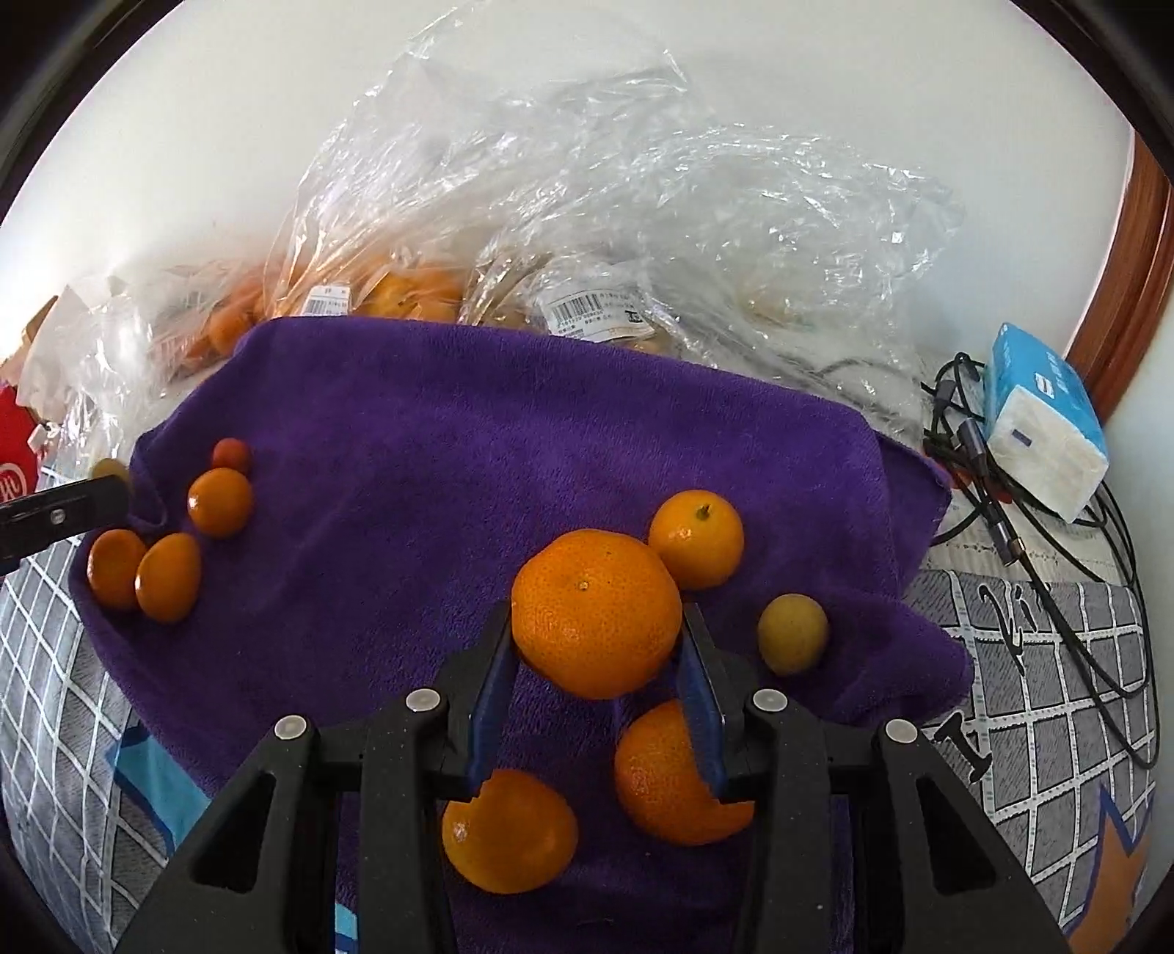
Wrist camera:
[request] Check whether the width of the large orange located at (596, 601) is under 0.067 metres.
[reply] Yes.
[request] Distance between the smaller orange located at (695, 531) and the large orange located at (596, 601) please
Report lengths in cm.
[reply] 4.6 centimetres.
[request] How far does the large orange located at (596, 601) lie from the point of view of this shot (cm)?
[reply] 9.7 centimetres.
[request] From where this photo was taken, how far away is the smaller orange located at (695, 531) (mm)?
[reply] 130 millimetres.
